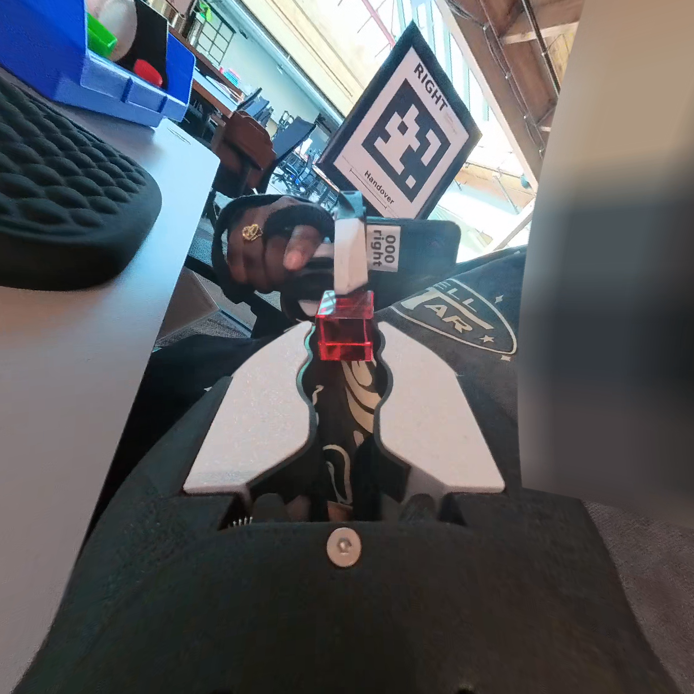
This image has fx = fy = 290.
> which is deeper the spot at (154, 316) or the spot at (482, 433)
The spot at (154, 316).
> What's the depth to the spot at (507, 152)?
Roughly 4862 millimetres.
> Which has more distance from the camera: the spot at (52, 77) or the spot at (343, 513)?
The spot at (52, 77).
> I'd like to know the distance between the spot at (343, 513) and the spot at (154, 316).
Roughly 129 millimetres.
> The spot at (556, 51) is how far from the camera?
Roughly 3250 millimetres.
> Say whether the spot at (230, 283) is located less than 310 millimetres from the camera that shot this. True or false?
True.
